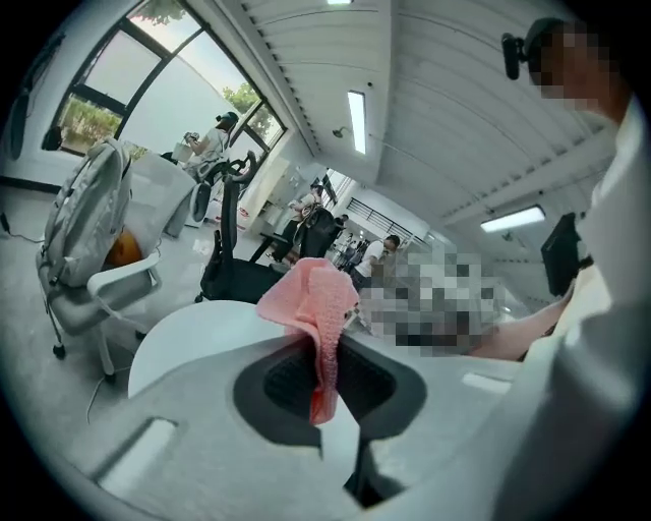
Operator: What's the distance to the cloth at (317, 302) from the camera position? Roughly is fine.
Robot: 10 centimeters
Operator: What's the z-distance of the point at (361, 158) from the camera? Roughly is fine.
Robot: 338 centimeters
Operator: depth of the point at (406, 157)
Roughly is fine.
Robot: 244 centimeters
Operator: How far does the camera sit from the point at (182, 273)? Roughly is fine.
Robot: 124 centimeters
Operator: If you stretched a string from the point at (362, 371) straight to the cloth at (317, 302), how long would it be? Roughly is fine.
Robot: 5 centimeters
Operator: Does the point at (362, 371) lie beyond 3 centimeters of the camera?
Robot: yes
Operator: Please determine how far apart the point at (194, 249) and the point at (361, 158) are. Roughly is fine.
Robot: 393 centimeters
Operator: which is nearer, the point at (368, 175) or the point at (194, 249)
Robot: the point at (194, 249)
